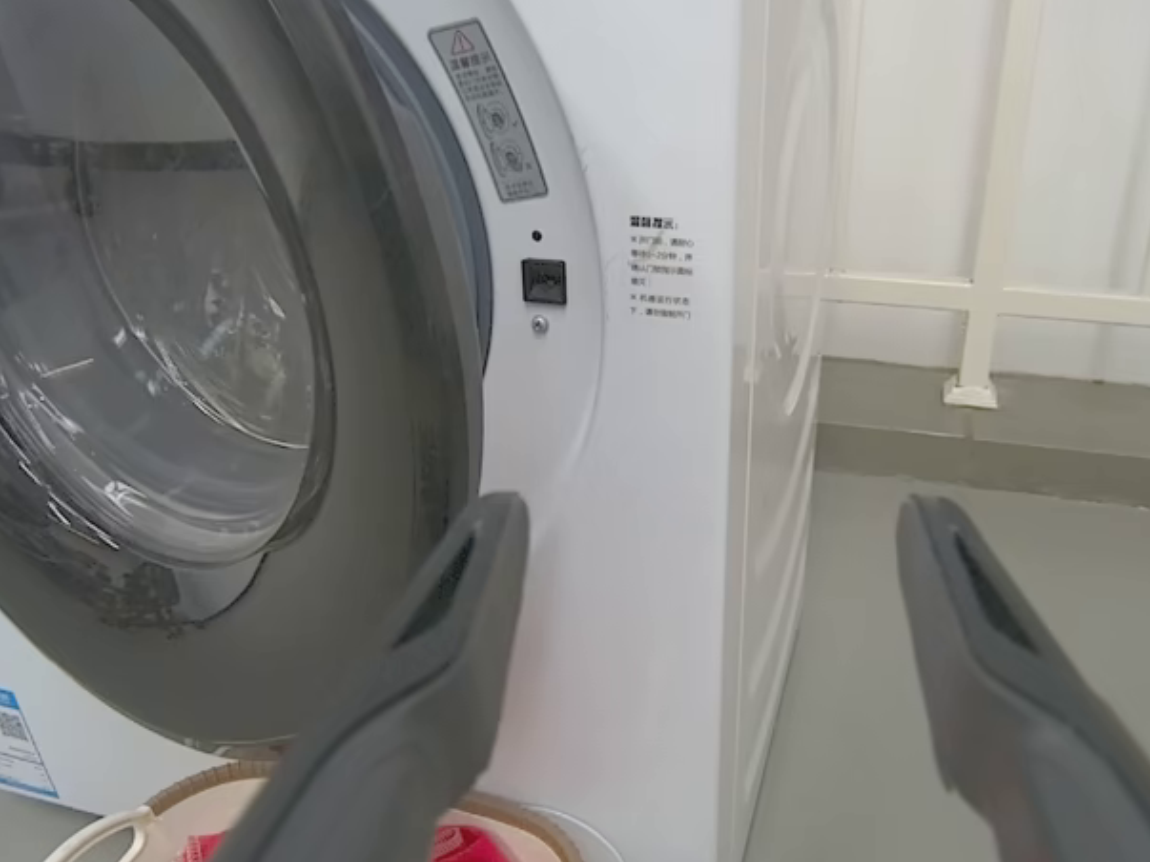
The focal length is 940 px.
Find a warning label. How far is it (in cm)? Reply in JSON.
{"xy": [466, 58], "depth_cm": 42.2}
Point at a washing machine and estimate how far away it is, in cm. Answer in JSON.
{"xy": [271, 10], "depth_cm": 29.9}
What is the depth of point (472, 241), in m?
0.455
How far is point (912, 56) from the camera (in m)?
1.221
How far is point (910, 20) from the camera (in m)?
1.205
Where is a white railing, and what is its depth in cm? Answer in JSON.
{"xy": [983, 296], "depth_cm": 122.1}
